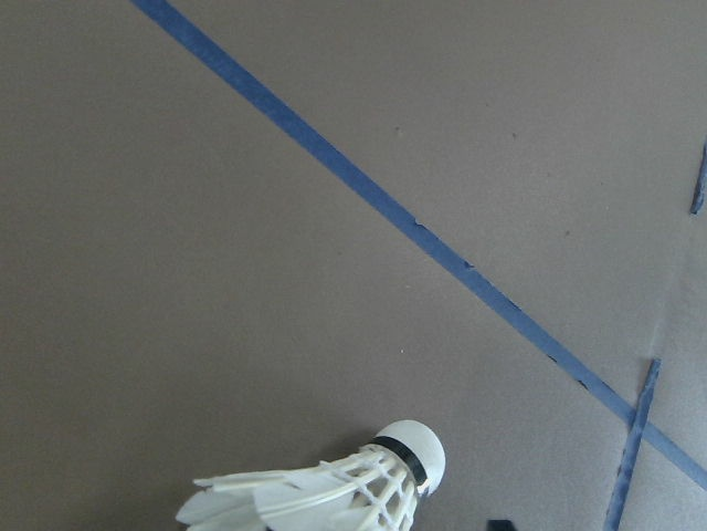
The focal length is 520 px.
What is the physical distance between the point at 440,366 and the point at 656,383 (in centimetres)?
15.2

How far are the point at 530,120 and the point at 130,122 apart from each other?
201 millimetres

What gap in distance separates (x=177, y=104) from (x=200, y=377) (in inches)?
3.84

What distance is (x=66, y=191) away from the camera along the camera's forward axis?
16.6 centimetres

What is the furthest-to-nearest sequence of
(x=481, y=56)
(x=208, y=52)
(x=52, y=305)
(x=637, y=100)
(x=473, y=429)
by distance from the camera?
(x=637, y=100) > (x=481, y=56) > (x=473, y=429) > (x=208, y=52) > (x=52, y=305)

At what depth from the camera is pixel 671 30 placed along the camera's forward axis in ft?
1.205

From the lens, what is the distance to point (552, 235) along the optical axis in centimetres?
27.2

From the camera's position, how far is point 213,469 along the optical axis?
0.172m

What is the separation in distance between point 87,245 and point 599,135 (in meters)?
0.278

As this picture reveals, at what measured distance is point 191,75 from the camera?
0.631ft

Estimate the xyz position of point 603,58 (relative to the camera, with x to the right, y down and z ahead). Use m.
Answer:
(0.155, -0.134, 0.322)

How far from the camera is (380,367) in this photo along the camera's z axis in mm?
209

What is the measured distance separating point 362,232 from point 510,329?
0.088 meters

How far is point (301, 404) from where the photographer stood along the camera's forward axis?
190 mm

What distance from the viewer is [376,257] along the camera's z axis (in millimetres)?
217

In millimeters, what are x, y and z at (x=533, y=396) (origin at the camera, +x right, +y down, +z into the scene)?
(85, 57, 245)

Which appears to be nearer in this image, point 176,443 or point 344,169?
point 176,443

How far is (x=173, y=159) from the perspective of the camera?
0.184 meters

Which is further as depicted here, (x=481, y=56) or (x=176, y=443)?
(x=481, y=56)

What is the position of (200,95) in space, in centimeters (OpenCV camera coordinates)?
(-5.7, -6.6, 19.3)

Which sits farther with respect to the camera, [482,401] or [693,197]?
[693,197]

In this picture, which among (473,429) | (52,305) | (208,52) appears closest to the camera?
(52,305)

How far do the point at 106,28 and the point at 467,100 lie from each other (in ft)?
0.535
